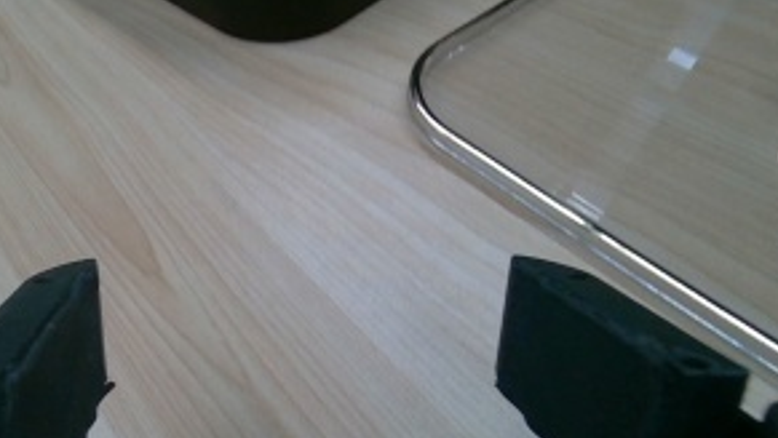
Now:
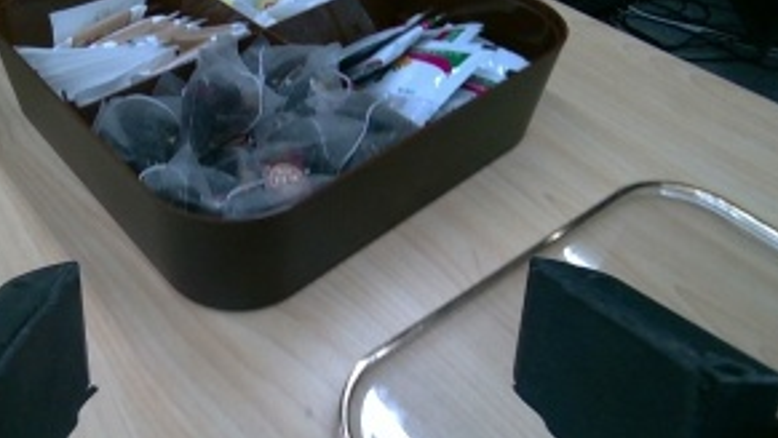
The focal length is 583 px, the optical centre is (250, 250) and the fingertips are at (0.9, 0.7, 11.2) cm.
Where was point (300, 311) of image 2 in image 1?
[356, 34]
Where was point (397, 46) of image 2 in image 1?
out of view
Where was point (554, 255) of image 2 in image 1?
out of view
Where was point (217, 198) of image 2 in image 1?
out of view
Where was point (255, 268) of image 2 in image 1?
out of view
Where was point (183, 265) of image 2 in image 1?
[231, 3]
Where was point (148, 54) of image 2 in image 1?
out of view
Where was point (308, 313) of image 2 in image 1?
[364, 34]
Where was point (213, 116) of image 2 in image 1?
out of view
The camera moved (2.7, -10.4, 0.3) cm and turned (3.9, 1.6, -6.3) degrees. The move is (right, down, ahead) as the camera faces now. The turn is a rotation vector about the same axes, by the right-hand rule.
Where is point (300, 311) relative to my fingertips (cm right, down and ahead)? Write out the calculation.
Match in image 1: (356, 34)
Lens distortion: small
With the camera's turn undone = (356, 34) rotated by (-3.9, -1.6, 6.3) degrees = (357, 91)
Disparity in y = 91 - 311 = -220 px
Pixels from centre = 91 - 250 = -159 px
Depth = (focal length * move down - pixels from centre * move ahead) / disparity = (583 * (-10.4) - (-159) * 0.3) / (-220) = (-6063.2 - (-47.7)) / (-220) = -6015.5 / (-220) = 27.3 cm
Right of the camera = (x - centre x) * depth / focal length = (300 - 250) * 27.3 / 583 = 2.3 cm
Down from the camera = (y - centre y) * depth / focal length = (311 - 250) * 27.3 / 583 = 2.9 cm
From the fingertips = (right, down, depth) - fingertips = (2.3, 2.9, 27.3) - (0.9, 0.7, 11.2) = (1.4, 2.2, 16.1) cm
Would closing now pinch that exact spot? no
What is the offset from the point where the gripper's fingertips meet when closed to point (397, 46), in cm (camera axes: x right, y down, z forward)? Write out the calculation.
Match in image 1: out of view, so can't triangulate
Depth ≈ 32.0 cm
Right of the camera = (x - centre x) * depth / focal length = (397 - 250) * 32.0 / 583 = 8.1 cm
Down from the camera = (y - centre y) * depth / focal length = (46 - 250) * 32.0 / 583 = -11.2 cm
From the fingertips = (right, down, depth) - fingertips = (8.1, -11.2, 32.0) - (0.9, 0.7, 11.2) = (7.2, -11.9, 20.8) cm
Would closing now pinch that exact spot? no
